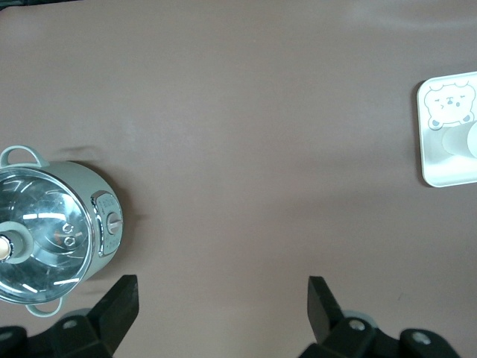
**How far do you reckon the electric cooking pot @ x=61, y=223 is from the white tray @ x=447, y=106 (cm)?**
80.0cm

